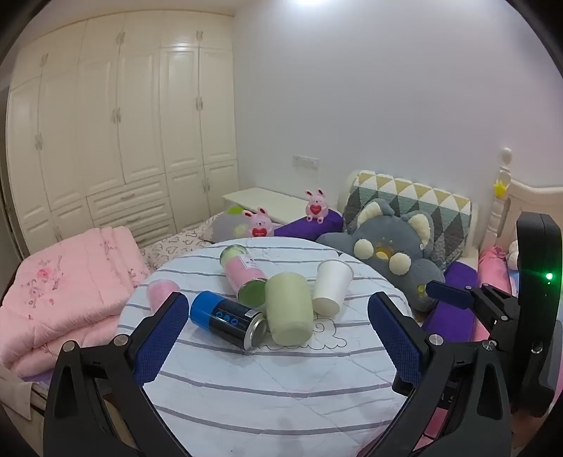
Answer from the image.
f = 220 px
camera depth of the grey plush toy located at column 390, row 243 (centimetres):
82.2
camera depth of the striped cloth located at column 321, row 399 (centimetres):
21.4
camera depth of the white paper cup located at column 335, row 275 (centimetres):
36.8
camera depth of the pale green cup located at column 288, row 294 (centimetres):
32.2
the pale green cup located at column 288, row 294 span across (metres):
0.070
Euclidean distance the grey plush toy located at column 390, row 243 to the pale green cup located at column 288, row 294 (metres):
0.678
